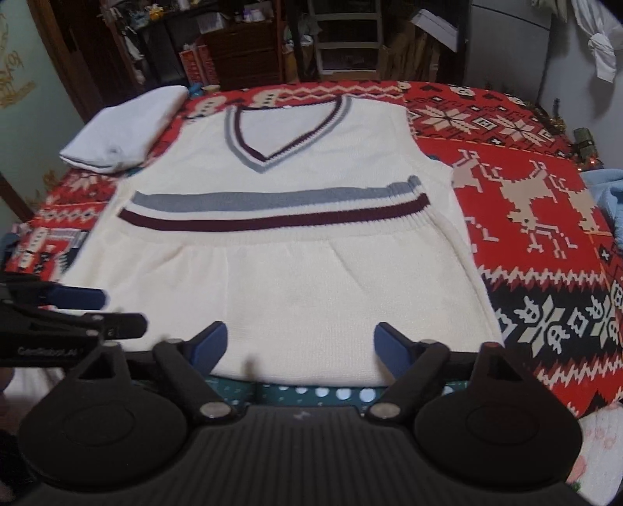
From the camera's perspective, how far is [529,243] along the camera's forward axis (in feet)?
0.72

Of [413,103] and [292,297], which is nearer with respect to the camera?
[292,297]

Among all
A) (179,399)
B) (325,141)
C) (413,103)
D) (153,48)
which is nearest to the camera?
(179,399)

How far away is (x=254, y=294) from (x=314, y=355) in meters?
0.07

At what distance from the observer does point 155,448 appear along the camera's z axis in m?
0.04

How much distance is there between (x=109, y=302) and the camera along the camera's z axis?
0.24 meters

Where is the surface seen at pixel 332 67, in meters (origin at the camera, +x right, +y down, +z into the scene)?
(0.208, -1.300, 1.648)

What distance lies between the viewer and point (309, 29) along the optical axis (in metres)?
1.37

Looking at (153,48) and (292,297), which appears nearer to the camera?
(292,297)

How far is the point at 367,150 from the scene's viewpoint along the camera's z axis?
317 millimetres

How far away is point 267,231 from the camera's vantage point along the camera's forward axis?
25.9 cm

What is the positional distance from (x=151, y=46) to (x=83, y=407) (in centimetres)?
265.6

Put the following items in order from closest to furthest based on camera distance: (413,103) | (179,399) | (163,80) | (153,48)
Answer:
(179,399), (413,103), (153,48), (163,80)

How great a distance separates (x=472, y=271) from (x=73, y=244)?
0.48m

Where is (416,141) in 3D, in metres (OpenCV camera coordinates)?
(0.146, -0.149, 0.327)

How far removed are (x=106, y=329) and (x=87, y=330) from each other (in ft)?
0.07

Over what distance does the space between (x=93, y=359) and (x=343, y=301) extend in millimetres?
170

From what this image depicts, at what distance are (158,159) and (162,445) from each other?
43.6 centimetres

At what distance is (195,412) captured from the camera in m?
0.06

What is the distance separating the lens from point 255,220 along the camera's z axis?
0.27 m

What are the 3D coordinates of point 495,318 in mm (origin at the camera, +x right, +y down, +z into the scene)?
(141, 44, 172)

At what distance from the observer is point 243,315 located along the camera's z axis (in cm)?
21.6

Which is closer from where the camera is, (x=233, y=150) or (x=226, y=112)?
(x=233, y=150)
